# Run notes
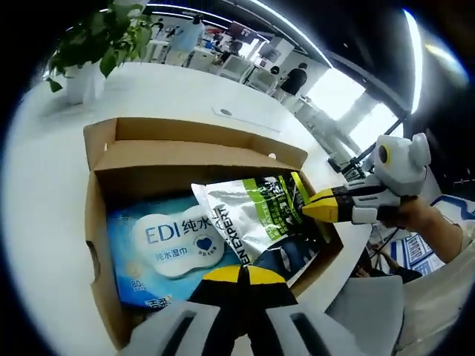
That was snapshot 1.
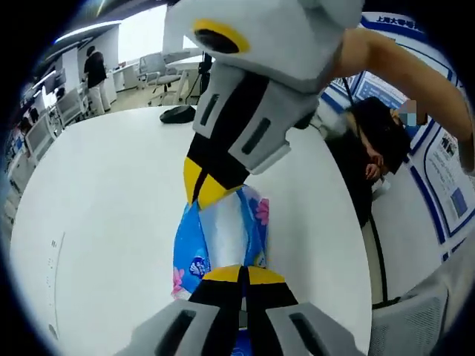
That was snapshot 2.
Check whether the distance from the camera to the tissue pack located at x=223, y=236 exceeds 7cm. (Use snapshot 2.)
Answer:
Yes
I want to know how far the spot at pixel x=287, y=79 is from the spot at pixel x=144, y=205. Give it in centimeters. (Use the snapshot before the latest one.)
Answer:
359.8cm
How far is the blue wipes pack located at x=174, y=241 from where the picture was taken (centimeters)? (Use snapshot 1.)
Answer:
14.1cm
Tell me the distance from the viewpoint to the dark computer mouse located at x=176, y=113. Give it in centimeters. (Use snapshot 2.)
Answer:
33.1cm
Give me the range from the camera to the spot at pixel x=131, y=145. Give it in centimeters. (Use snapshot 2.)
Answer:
27.6cm
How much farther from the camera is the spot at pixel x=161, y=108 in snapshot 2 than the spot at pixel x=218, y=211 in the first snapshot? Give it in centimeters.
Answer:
25.6cm
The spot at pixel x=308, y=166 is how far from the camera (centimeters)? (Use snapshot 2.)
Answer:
31.4cm
